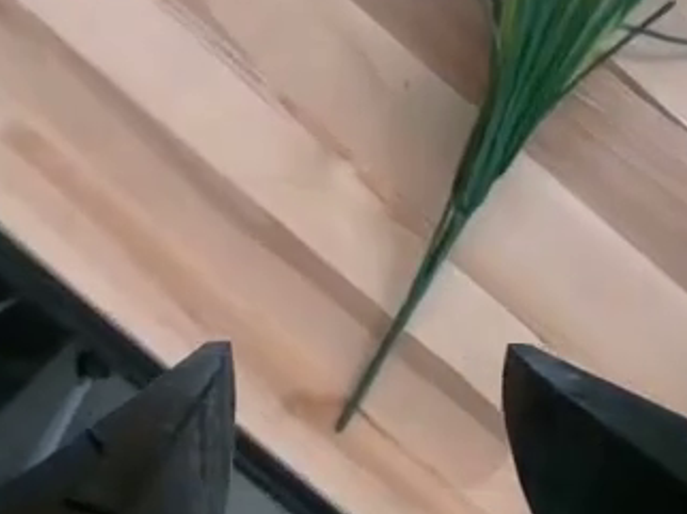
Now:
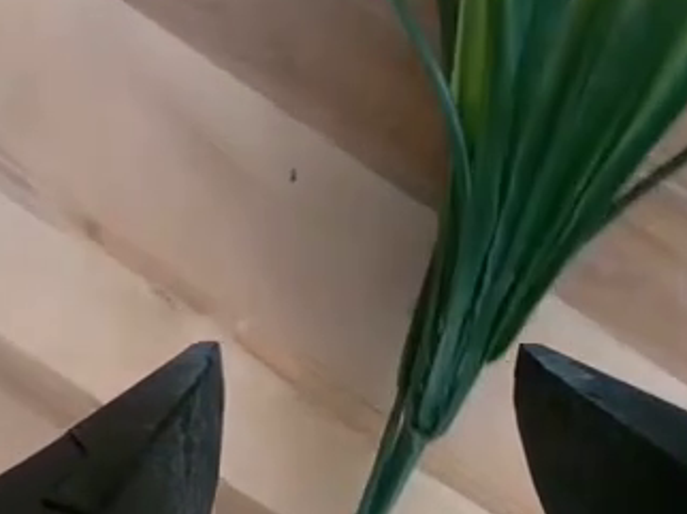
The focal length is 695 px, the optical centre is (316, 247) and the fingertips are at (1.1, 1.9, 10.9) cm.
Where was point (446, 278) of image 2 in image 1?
[482, 132]
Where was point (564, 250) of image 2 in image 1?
[534, 120]
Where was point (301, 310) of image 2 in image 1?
[400, 160]
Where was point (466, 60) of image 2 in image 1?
[504, 26]
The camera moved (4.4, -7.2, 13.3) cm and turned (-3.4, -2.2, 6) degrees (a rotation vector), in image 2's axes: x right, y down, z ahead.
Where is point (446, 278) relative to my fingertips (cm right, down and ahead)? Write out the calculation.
Match in image 1: (482, 132)
Lens distortion: small
Without the rotation = (482, 132) rotated by (3.4, 2.2, -6) degrees = (497, 69)
Disparity in y = 69 − 278 = -209 px
Pixels from centre = 69 − 247 = -178 px
Depth = (focal length × move down − pixels from centre × move ahead) / disparity = (695 × (-7.2) − (-178) × 13.3) / (-209) = (-5004 − (-2367.4)) / (-209) = -2636.6 / (-209) = 12.6 cm
Right of the camera = (x − centre x) × depth / focal length = (446 − 316) × 12.6 / 695 = 2.4 cm
Down from the camera = (y − centre y) × depth / focal length = (278 − 247) × 12.6 / 695 = 0.6 cm
From the fingertips = (right, down, depth) − fingertips = (2.4, 0.6, 12.6) − (1.1, 1.9, 10.9) = (1.3, -1.3, 1.7) cm
Between the fingers? no
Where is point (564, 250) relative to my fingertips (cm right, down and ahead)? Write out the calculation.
Match in image 1: (534, 120)
Lens distortion: small
Without the rotation = (534, 120) rotated by (3.4, 2.2, -6) degrees = (550, 51)
Disparity in y = 51 − 250 = -199 px
Pixels from centre = 51 − 247 = -196 px
Depth = (focal length × move down − pixels from centre × move ahead) / disparity = (695 × (-7.2) − (-196) × 13.3) / (-199) = (-5004 − (-2606.8)) / (-199) = -2397.2 / (-199) = 12.0 cm
Right of the camera = (x − centre x) × depth / focal length = (564 − 316) × 12.0 / 695 = 4.3 cm
Down from the camera = (y − centre y) × depth / focal length = (250 − 247) × 12.0 / 695 = 0.1 cm
From the fingertips = (right, down, depth) − fingertips = (4.3, 0.1, 12.0) − (1.1, 1.9, 10.9) = (3.2, -1.8, 1.1) cm
Between the fingers? no
